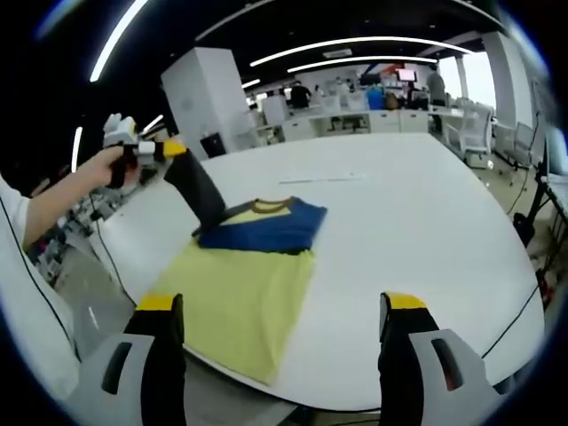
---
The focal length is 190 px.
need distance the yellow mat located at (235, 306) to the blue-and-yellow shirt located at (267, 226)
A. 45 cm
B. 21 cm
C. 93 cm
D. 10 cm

B

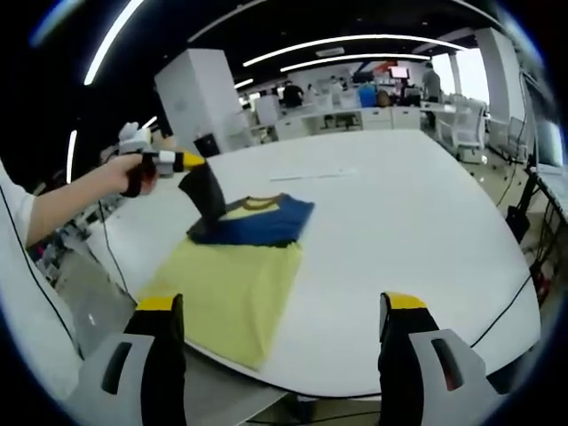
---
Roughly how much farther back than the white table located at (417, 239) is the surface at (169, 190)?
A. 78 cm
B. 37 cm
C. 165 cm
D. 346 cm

A

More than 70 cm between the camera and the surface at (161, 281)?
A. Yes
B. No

B

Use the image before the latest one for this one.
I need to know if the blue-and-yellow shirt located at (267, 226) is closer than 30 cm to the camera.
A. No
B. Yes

A

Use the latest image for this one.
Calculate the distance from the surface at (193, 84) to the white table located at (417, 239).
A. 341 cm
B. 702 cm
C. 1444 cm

A

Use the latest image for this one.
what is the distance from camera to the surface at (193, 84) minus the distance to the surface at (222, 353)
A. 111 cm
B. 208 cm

B

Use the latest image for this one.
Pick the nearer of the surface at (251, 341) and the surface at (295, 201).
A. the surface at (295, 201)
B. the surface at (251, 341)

B

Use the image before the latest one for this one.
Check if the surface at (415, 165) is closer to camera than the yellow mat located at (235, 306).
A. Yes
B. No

B

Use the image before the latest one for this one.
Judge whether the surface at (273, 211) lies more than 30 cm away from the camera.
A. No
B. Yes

B

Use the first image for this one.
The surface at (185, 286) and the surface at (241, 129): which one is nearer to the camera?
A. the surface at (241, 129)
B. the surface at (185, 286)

B

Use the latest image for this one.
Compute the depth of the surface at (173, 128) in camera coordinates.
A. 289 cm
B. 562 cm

A

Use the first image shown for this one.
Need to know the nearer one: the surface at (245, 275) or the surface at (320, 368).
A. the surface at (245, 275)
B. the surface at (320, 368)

B

